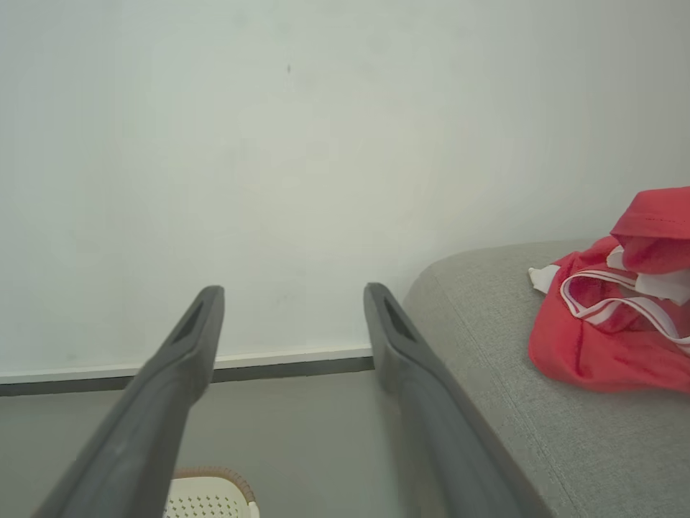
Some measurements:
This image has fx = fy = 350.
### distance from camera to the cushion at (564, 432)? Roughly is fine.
Approx. 27 cm.

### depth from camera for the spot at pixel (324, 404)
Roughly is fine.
Approx. 69 cm.

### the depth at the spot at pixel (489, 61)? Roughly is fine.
Approx. 55 cm.

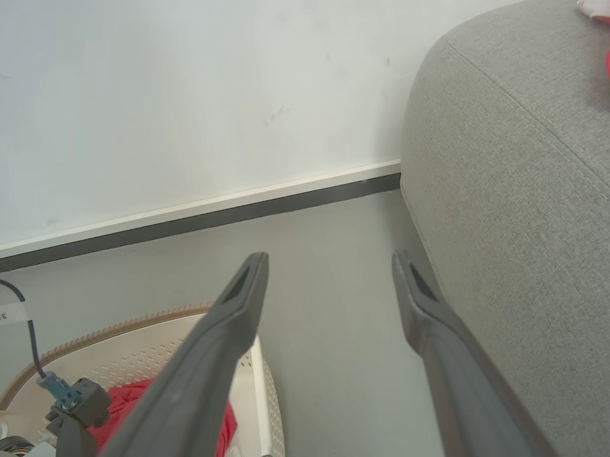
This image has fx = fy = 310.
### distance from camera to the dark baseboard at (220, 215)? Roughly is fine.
Approx. 66 cm.

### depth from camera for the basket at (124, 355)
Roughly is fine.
Approx. 41 cm.

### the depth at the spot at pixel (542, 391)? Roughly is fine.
Approx. 17 cm.

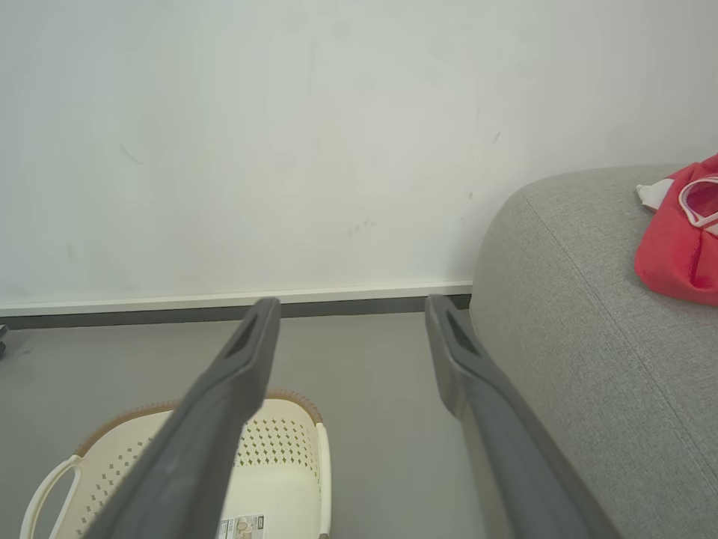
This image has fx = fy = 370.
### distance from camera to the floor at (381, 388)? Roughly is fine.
Approx. 62 cm.

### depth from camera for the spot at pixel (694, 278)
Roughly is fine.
Approx. 25 cm.

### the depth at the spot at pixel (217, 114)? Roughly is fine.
Approx. 57 cm.

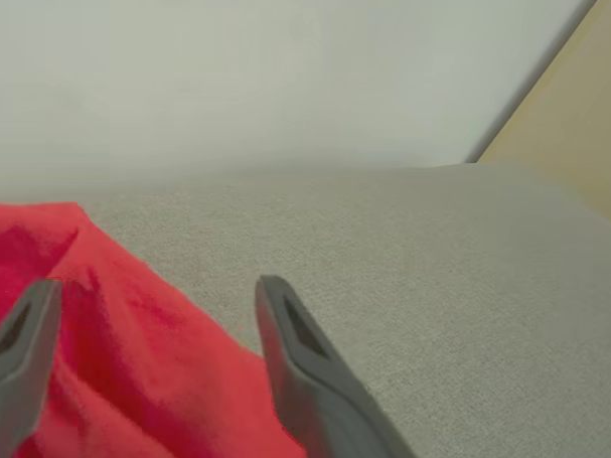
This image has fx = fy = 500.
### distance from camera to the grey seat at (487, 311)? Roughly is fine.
Approx. 39 cm.

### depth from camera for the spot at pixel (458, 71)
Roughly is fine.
Approx. 86 cm.

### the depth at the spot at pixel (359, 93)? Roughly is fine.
Approx. 75 cm.

